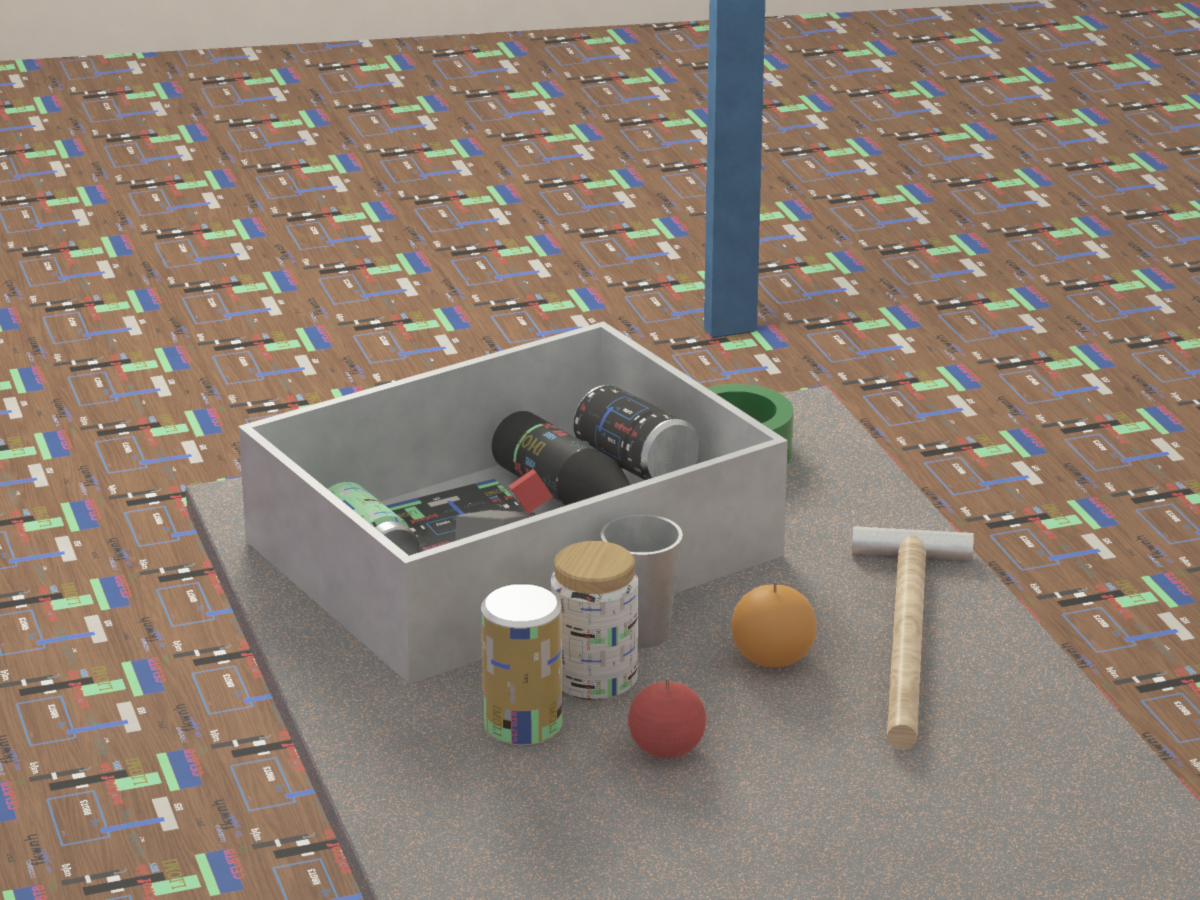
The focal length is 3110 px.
Which has the lower depth value, the hammer @ x=908, y=611 or point x=748, y=149?
hammer @ x=908, y=611
In three-dimensional space, how far apart are the hammer @ x=908, y=611 and the can @ x=522, y=665, in m? A rough figure will do.
0.4
Find the distance between the bottle @ x=555, y=458 and the camera. In m, please. A rough figure will do.
2.9
Of the two, the can @ x=522, y=665 and point x=496, y=393, which is closest to the camera?
can @ x=522, y=665
Estimate depth: the jar @ x=597, y=619. In m, please. A rough figure will do.
2.6
Tell me how far it is between the bottle @ x=555, y=458 and point x=748, y=149. In m, please. A rough figure will do.
1.9
